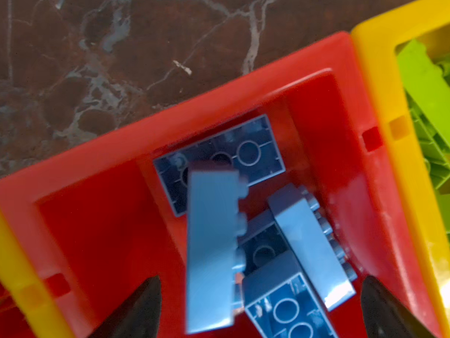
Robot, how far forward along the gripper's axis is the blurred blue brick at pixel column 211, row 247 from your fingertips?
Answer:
1.7cm
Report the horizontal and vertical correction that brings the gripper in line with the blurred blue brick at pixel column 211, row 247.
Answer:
left: 2.0cm / up: 0.5cm
